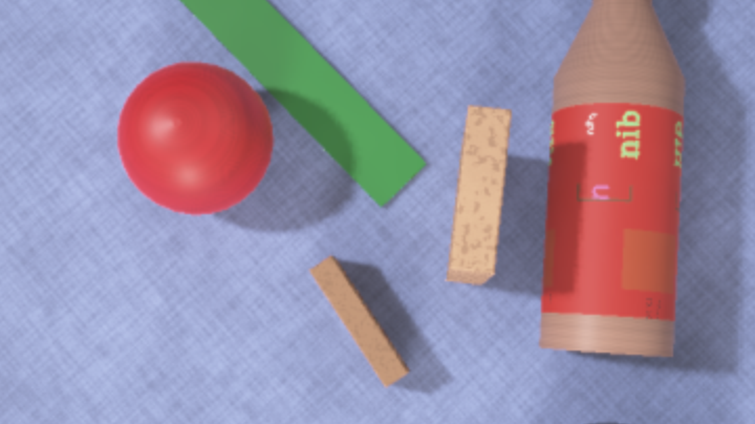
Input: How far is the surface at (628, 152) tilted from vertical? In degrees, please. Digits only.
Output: 89
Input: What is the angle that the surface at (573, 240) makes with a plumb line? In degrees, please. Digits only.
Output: 47
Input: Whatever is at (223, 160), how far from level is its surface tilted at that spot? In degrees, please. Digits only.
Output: 43
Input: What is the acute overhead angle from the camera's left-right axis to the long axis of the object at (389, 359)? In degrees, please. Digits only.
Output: 57
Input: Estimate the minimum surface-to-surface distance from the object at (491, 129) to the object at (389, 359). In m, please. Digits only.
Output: 0.04
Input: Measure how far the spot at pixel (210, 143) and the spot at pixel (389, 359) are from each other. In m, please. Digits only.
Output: 0.12
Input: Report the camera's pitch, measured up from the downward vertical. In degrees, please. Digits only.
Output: 8
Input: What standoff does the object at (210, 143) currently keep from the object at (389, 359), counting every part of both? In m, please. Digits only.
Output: 0.04
